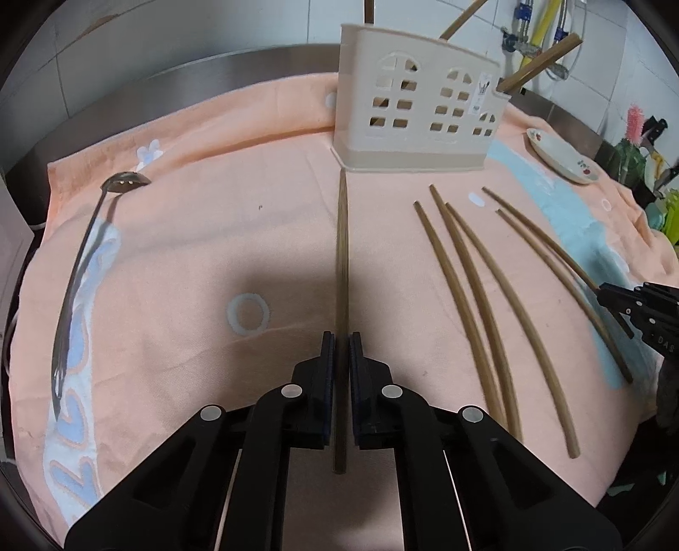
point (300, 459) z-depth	10 cm
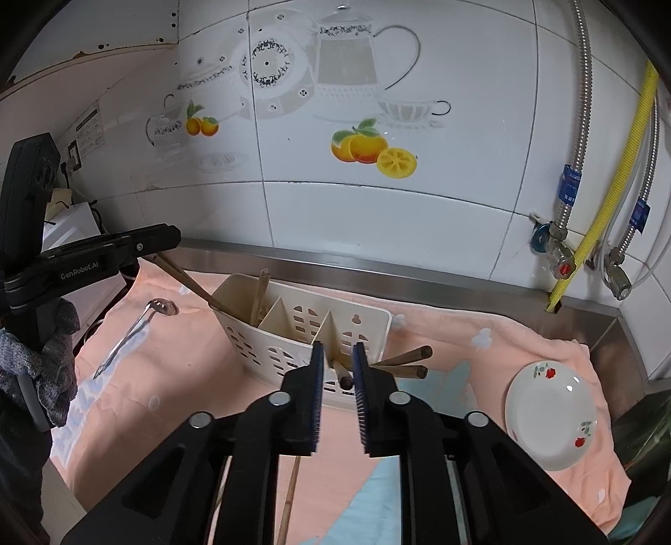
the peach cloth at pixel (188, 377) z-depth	34 cm
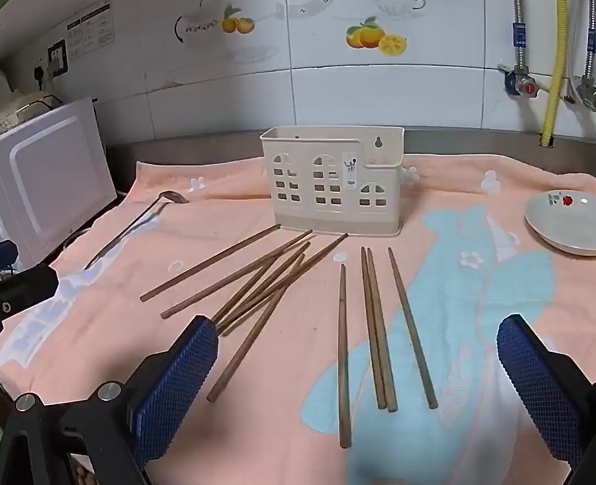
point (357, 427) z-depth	25 cm
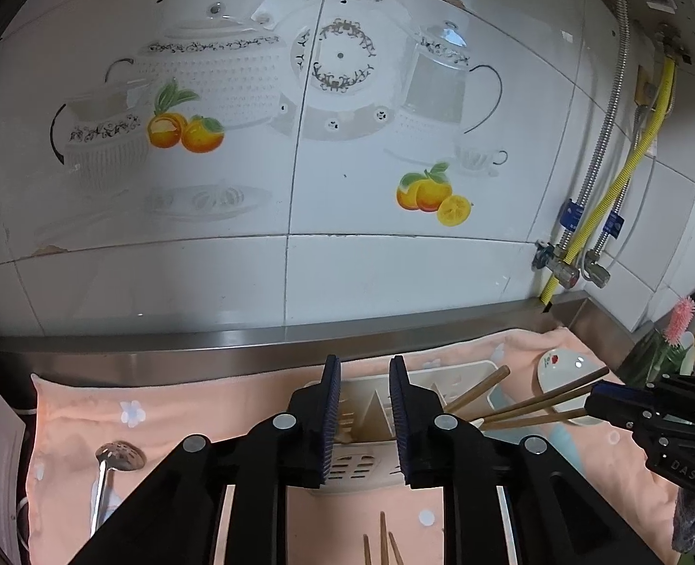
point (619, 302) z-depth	44 cm
